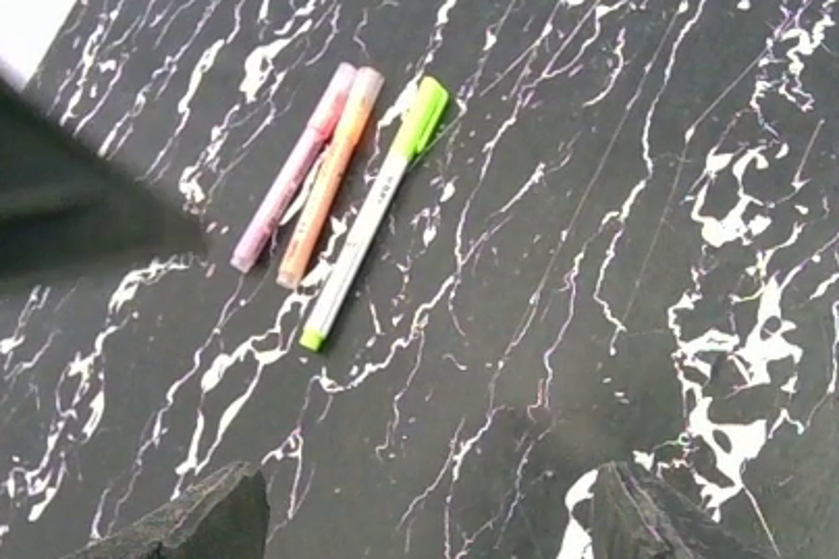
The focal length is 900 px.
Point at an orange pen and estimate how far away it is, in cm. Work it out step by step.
Position in the image: (368, 82)
Opposite edges: (285, 284), (373, 69)
Size in the image = sqrt((373 - 285)**2 + (284 - 69)**2) = 232 px
Actual size ~ 12.0 cm
Depth = focal length * actual size / size in the image = 900 * 12.0 / 232 = 46.6 cm
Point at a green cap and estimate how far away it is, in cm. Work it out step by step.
Position in the image: (428, 102)
Opposite edges: (406, 157), (437, 84)
Size in the image = sqrt((437 - 406)**2 + (157 - 84)**2) = 79 px
Actual size ~ 3.8 cm
Depth = focal length * actual size / size in the image = 900 * 3.8 / 79 = 43.3 cm
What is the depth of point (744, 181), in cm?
33.4
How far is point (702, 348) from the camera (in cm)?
31.9
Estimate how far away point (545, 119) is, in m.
0.396
